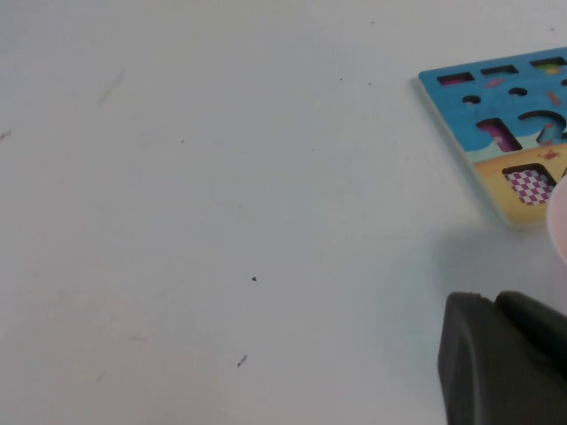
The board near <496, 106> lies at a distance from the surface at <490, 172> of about 7.3 cm.
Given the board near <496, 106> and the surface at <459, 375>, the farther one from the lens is the board near <496, 106>.
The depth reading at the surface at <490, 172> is 31.5 cm.
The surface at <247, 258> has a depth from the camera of 29.3 cm.
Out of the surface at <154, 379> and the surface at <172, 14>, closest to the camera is the surface at <154, 379>.
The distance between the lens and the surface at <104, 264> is 30.3 cm.
